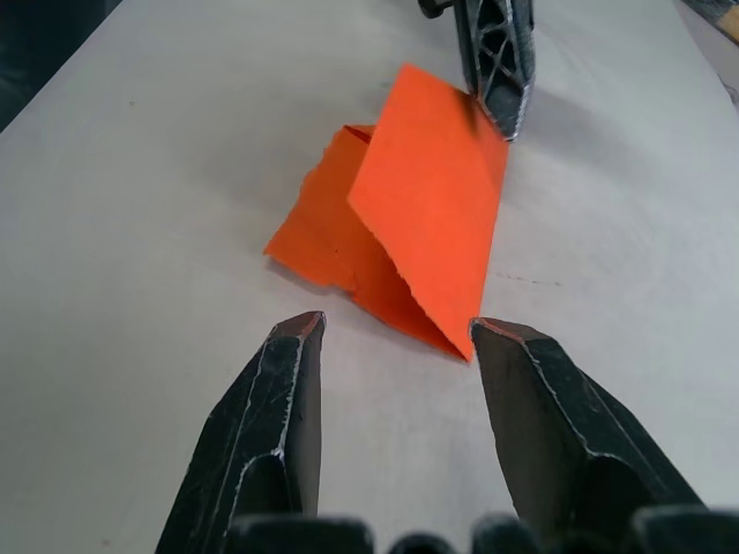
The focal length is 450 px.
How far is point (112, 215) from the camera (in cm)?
13.2
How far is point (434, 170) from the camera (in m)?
0.16
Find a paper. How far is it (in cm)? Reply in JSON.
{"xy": [404, 179], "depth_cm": 14.6}
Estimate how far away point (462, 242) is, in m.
0.16
